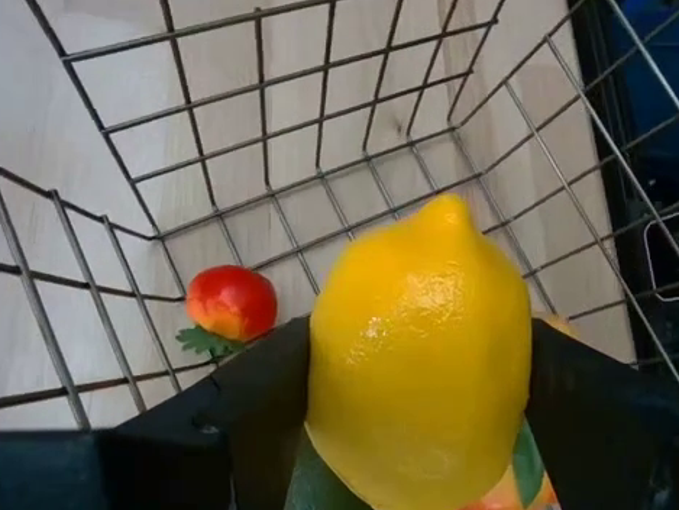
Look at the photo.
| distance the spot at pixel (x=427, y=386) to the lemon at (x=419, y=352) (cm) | 0.7 |
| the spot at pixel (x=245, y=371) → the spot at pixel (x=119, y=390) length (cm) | 13.1 |
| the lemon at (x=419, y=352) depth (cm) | 8.4 |
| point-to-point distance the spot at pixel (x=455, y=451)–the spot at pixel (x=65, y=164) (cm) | 19.3 |
